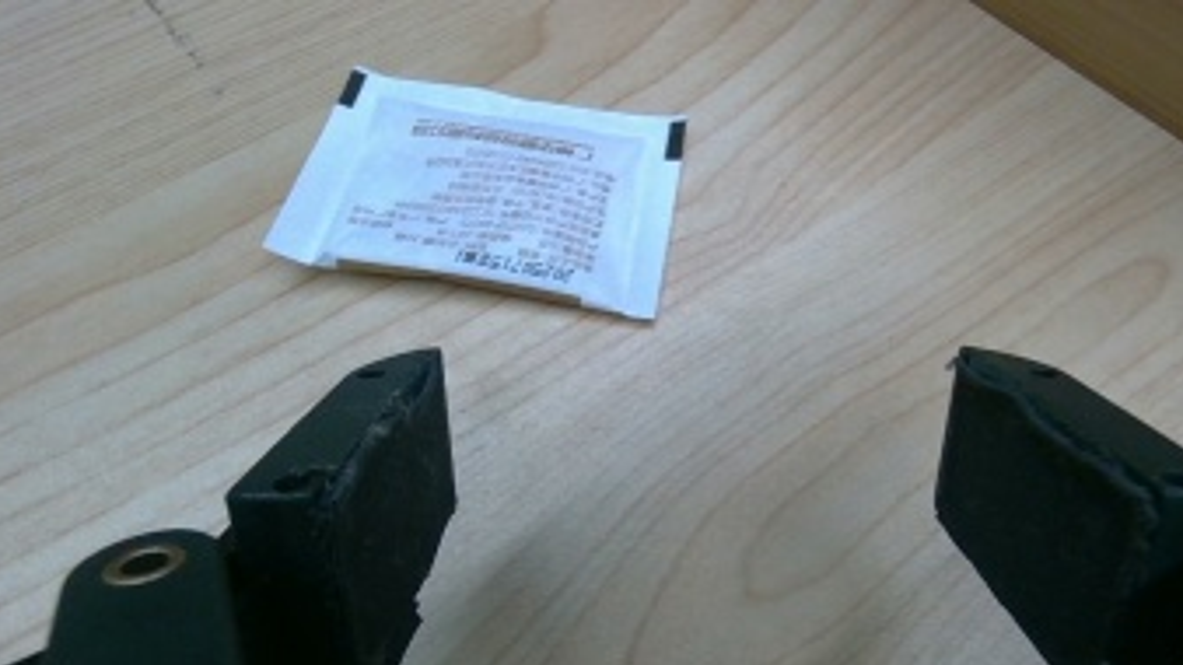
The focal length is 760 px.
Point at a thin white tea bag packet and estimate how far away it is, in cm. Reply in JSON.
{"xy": [474, 183], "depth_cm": 14.2}
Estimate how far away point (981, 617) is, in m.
0.11
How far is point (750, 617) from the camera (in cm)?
10.8
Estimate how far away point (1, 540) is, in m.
0.11
